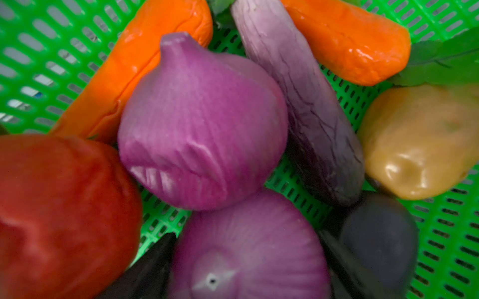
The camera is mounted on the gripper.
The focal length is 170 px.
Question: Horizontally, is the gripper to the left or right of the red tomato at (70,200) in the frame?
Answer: right

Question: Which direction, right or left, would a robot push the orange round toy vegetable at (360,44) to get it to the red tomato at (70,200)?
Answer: left

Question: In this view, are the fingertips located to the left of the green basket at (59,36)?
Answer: nope

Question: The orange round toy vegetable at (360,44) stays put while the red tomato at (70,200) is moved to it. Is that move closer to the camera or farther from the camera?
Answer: farther

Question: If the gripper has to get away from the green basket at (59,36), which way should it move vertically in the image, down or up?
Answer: down

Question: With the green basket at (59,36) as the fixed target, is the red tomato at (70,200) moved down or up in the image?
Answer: up

